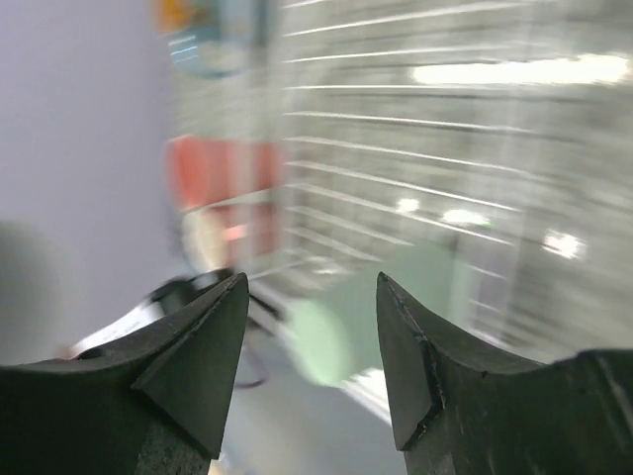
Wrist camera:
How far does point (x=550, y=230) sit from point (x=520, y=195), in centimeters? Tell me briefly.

The distance of point (x=520, y=195) from point (x=550, y=230) is about 3.5 cm.

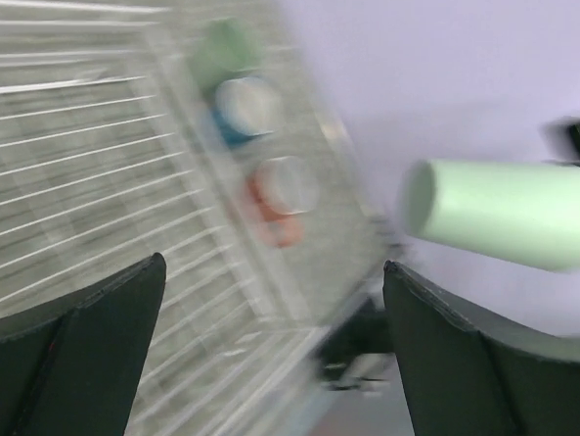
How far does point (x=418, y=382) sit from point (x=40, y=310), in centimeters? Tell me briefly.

The distance of point (x=40, y=310) from point (x=418, y=382) is about 10.2 cm.

